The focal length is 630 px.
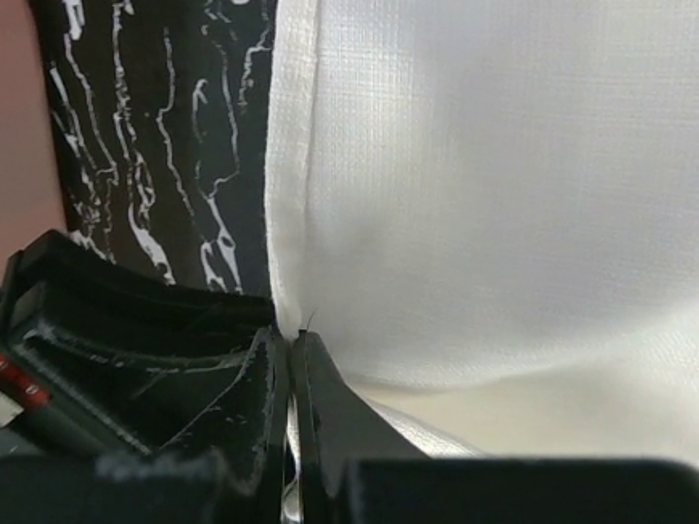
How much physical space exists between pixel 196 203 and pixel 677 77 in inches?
7.57

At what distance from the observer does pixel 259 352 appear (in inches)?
4.76

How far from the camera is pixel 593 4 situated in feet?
0.490

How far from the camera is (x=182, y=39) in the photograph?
235 millimetres

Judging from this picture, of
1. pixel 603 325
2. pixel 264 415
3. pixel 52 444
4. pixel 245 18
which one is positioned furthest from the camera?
pixel 245 18

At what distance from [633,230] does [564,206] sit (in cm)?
1.8

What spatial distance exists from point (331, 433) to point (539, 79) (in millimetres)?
117

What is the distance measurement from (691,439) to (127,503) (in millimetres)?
185

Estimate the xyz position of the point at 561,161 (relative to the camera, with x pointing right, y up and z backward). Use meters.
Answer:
(0.055, 0.026, -0.170)

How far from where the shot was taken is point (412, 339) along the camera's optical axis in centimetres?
21.8

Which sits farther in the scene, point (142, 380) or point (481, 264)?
point (481, 264)

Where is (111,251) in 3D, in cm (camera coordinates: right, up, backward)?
(-13.4, 0.6, -34.4)

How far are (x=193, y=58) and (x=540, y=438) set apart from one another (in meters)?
0.183

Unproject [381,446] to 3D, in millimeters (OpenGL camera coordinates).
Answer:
(4, -23, -81)

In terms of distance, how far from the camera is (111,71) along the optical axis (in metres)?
0.271

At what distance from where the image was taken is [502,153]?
179 millimetres

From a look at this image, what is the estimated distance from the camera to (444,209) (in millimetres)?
198

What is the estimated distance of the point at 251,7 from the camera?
0.208m

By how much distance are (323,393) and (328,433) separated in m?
0.016

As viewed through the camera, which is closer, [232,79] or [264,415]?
[264,415]

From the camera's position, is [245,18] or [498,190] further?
[245,18]

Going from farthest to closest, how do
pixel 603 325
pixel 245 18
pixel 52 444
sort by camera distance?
pixel 245 18, pixel 603 325, pixel 52 444

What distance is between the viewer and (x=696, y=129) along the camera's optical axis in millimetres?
149
